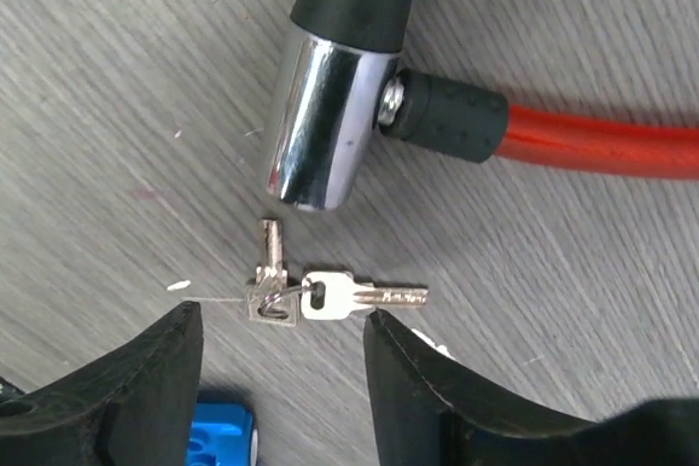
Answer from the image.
Suppose a haze effect is added that grows stronger toward the bottom of the picture; which of the small key near [348, 296] or the chrome cylinder near [333, 75] looks hazier?
The small key
A robot ignoring depth compares the image sizes of the small key near [348, 296] and the chrome cylinder near [333, 75]. Would it underestimate or overestimate the true size of the chrome cylinder near [333, 75] relative to the small key near [348, 296]?
Overestimate
Suppose a sound pulse were emitted from the camera. Which would it hit later, the chrome cylinder near [333, 75] or the small key near [348, 296]?
The small key
